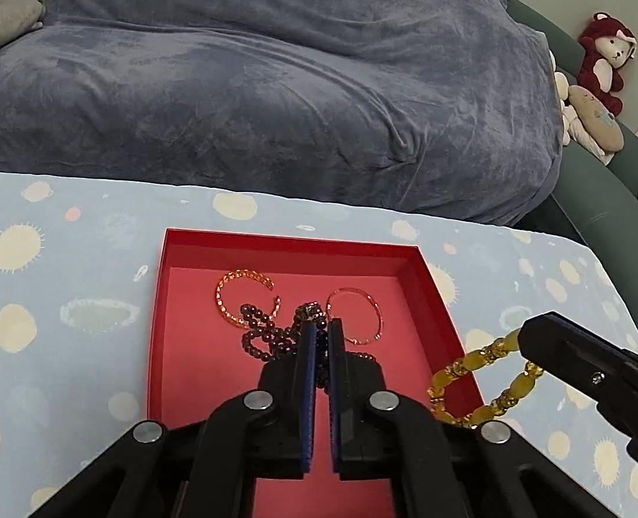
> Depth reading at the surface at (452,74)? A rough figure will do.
103 centimetres
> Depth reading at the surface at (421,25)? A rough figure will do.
102 centimetres
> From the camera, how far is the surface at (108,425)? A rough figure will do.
21 centimetres
